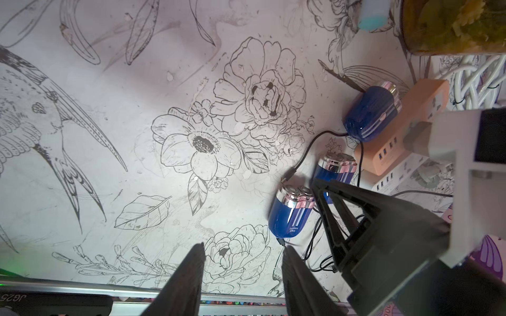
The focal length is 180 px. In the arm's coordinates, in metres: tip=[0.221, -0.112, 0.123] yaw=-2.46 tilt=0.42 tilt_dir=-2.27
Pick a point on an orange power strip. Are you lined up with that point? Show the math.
Orange power strip: pixel (426, 100)
Where the gripper would land: (202, 164)
Gap right in the image ≈ 0.321 m
Gap up in the image ≈ 0.053 m
Image right, in the arm's axes = (cos(yaw), sin(yaw)) = (cos(-2.46), sin(-2.46)) = (-0.777, -0.630)
Image up, in the arm's axes = (-sin(yaw), cos(yaw)) = (0.630, -0.777)
Move = gap right × image right + gap up × image up = 0.321 × (-0.777, -0.630) + 0.053 × (0.630, -0.777) = (-0.216, -0.243) m
Target = tip + move = (0.221, -0.112) + (-0.216, -0.243) = (0.005, -0.355) m
Length of the move = √((-0.216)² + (-0.243)²) = 0.325 m
Lined up (within 0.02 m)? 0.325 ≥ 0.02, so no
